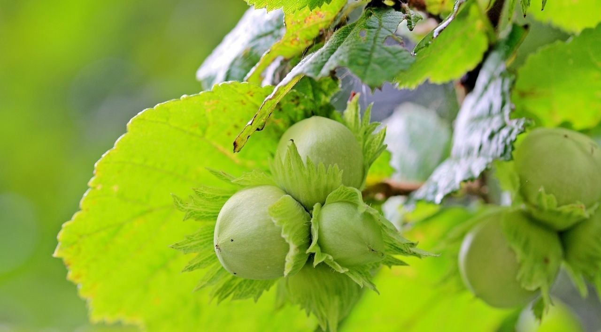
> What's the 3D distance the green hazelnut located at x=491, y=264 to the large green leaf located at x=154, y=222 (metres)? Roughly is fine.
Roughly 0.07 m.
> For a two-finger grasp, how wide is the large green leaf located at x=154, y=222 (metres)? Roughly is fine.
About 0.05 m across.
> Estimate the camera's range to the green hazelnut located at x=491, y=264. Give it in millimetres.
Maybe 184 mm.
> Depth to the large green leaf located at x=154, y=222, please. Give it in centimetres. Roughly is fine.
About 19 cm from the camera.
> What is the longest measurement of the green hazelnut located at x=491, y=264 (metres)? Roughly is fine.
Roughly 0.02 m at its longest.
